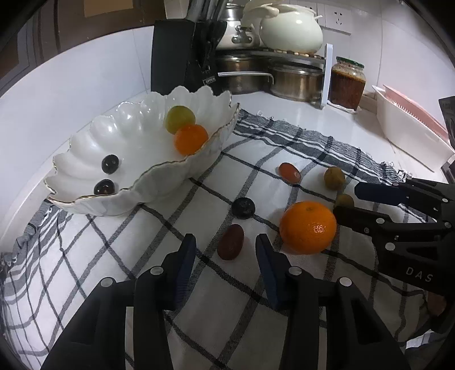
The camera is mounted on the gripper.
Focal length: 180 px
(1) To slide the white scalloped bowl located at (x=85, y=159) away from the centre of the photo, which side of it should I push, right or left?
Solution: right
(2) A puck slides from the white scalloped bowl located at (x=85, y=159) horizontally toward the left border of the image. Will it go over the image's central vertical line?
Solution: no
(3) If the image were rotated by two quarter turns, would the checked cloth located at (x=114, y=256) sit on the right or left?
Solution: right
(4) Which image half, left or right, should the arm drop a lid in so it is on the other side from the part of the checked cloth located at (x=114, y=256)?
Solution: right
